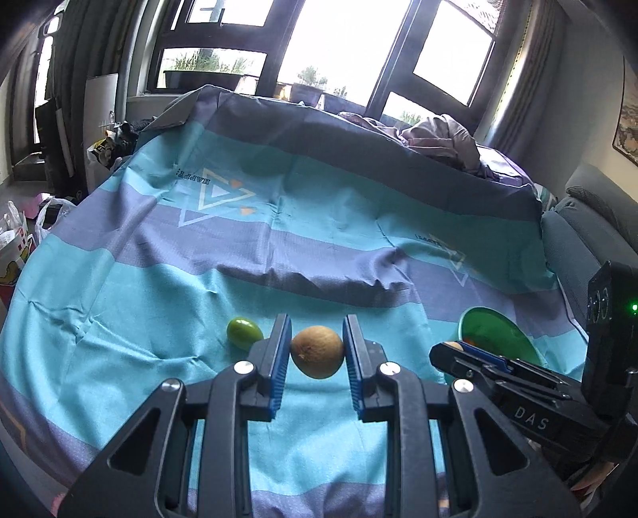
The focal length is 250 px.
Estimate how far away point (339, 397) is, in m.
0.237
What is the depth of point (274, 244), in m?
0.392
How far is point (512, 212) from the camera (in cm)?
58.9
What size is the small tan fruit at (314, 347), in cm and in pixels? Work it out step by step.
Real span ≈ 2.5 cm
Edges: (299, 332), (337, 370)
Span in pixels = √((337 − 299)² + (370 − 332)²) = 54 px
